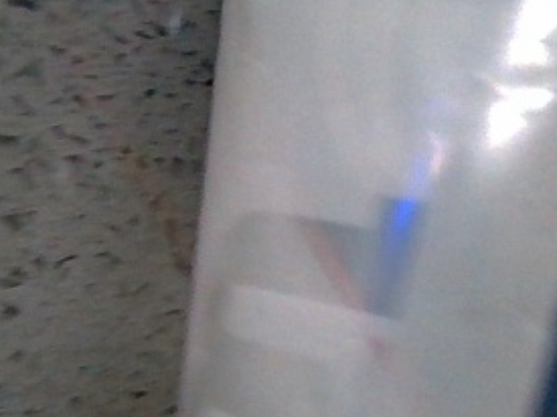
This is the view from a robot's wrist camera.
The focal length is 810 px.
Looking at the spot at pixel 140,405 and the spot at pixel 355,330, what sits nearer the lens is the spot at pixel 355,330.
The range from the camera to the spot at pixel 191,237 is 103 millimeters.
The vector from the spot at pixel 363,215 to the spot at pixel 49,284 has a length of 37 millimeters.
